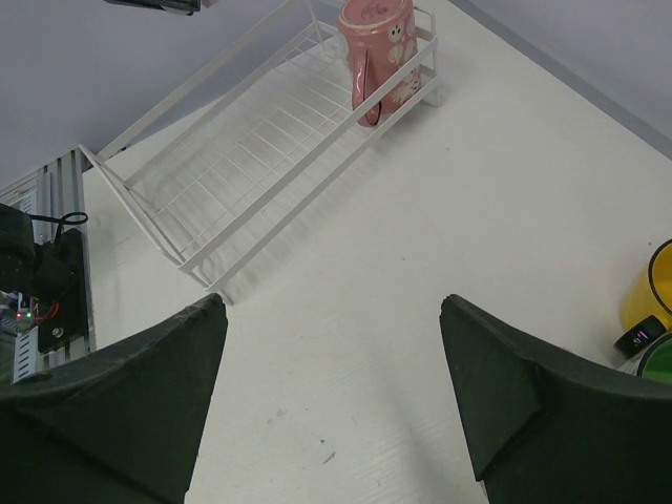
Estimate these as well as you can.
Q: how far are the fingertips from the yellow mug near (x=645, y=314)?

30.1 centimetres

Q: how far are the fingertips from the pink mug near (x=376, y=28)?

38.4 centimetres

